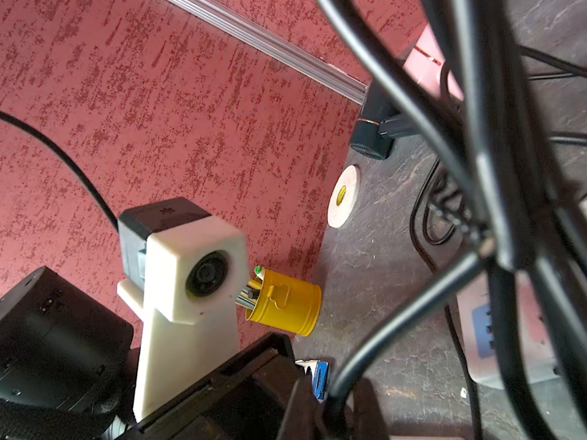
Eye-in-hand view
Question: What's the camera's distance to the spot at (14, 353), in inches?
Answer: 6.8 inches

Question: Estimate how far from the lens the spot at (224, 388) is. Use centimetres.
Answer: 15.8 centimetres

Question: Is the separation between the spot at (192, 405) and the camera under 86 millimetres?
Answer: no

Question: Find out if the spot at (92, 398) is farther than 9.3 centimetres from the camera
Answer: yes

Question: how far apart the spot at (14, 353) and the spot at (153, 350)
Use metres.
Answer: 0.077 metres

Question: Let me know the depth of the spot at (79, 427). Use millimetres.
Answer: 194 millimetres

